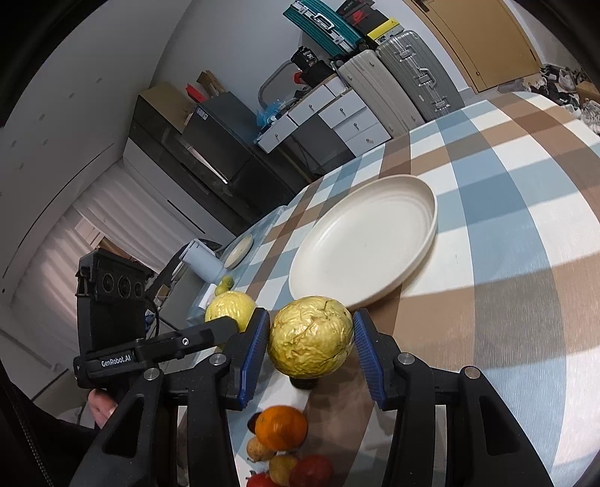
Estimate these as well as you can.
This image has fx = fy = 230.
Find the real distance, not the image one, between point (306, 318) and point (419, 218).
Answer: 0.180 m
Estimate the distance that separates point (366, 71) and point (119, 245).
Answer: 3.648 m
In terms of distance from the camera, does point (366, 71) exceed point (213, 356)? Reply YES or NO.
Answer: YES
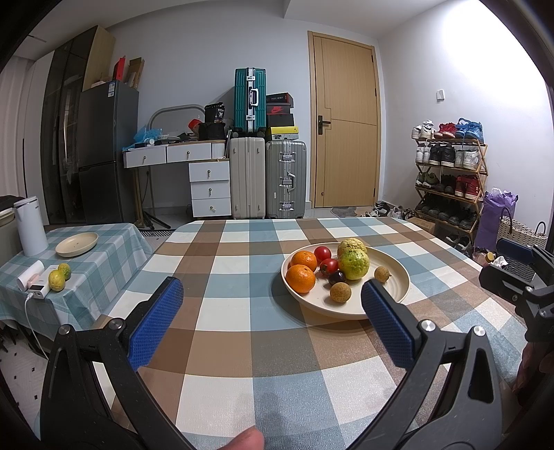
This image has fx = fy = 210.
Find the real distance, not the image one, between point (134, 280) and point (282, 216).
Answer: 1.641 m
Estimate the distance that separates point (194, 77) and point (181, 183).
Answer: 1.195 m
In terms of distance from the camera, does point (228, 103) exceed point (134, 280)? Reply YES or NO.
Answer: YES
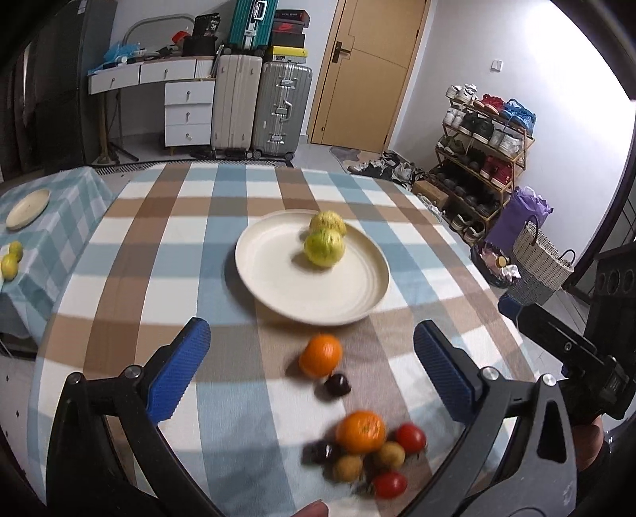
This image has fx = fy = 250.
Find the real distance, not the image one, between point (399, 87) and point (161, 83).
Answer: 2.289 m
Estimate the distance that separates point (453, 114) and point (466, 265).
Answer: 1.538 m
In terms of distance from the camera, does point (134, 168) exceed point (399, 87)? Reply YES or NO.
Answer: NO
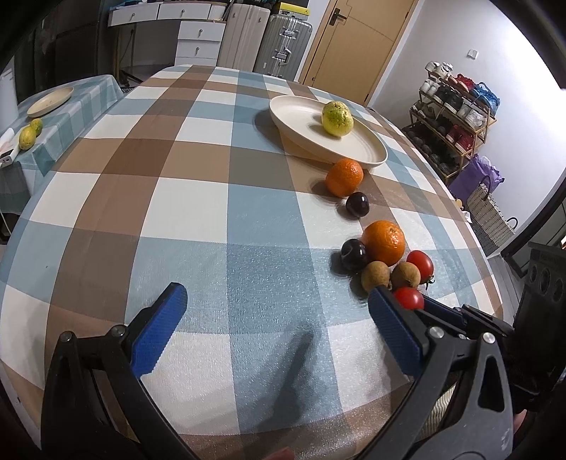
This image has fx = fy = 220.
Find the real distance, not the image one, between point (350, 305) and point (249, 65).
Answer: 1.832 m
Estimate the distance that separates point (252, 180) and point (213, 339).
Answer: 0.147 m
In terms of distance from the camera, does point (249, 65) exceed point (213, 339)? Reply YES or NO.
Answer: YES
